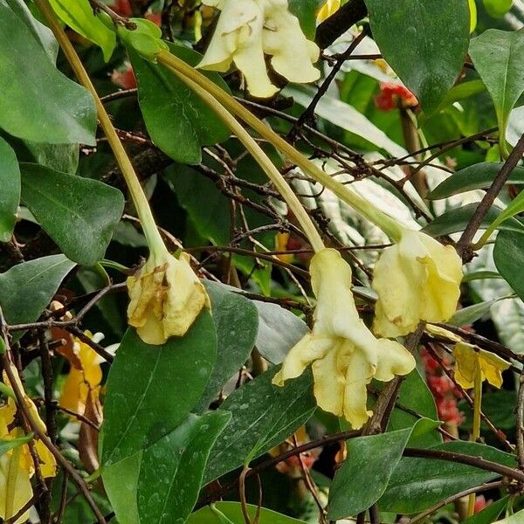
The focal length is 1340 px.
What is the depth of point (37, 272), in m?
0.642
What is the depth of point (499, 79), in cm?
57.0
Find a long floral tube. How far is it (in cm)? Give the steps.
Position in the image: (286, 147)
Opposite edges: (162, 51), (399, 236)
Size in pixels = √((399 - 162)² + (236 - 51)²) = 301 px
Actual size ≈ 11.2 cm
Depth = focal length × actual size / size in pixels = 1340 × 11.2 / 301 = 49.9 cm
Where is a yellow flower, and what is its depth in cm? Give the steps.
Position in the image: (341, 345)
Opposite edges: (322, 251), (357, 427)
Size in pixels = √((357 - 322)² + (427 - 251)²) = 179 px
Actual size ≈ 6.4 cm
Depth = focal length × actual size / size in pixels = 1340 × 6.4 / 179 = 47.9 cm
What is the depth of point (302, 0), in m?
0.580
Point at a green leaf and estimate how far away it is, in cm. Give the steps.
Position in the image: (155, 388)
Opposite edges: (101, 454), (211, 318)
Size in pixels = √((211 - 101)² + (454 - 318)²) = 175 px
Actual size ≈ 6.5 cm
Depth = focal length × actual size / size in pixels = 1340 × 6.5 / 175 = 49.8 cm
